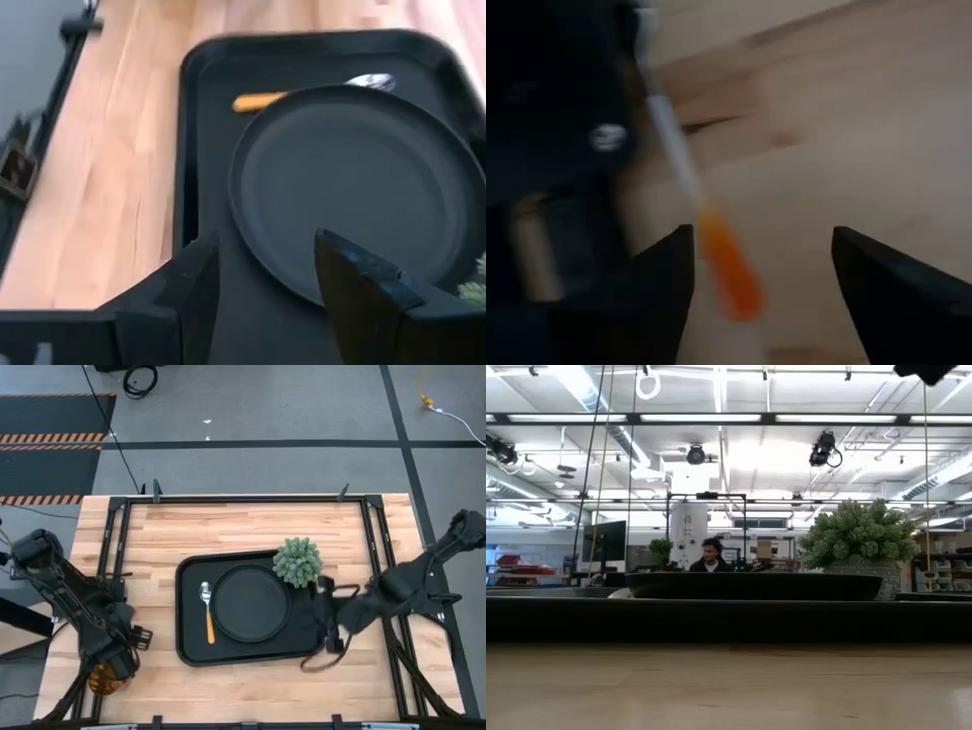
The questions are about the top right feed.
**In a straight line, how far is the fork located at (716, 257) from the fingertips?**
4.6 cm

